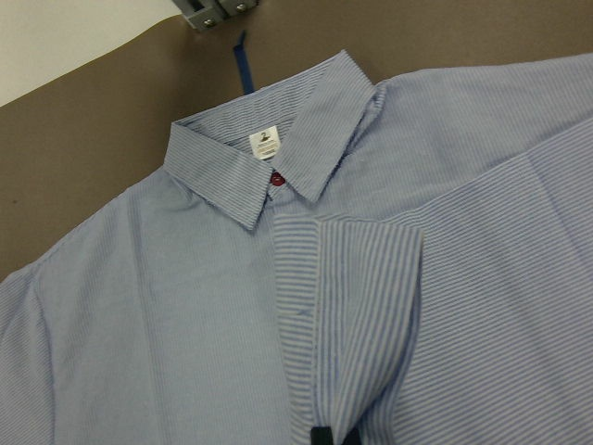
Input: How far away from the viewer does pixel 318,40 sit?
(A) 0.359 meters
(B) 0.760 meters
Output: A
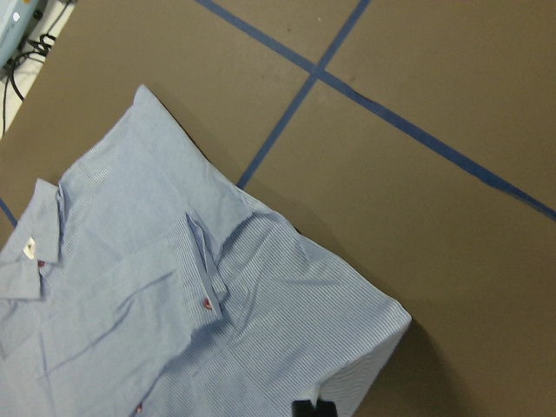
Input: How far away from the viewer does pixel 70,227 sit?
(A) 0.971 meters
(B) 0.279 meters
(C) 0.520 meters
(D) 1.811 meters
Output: C
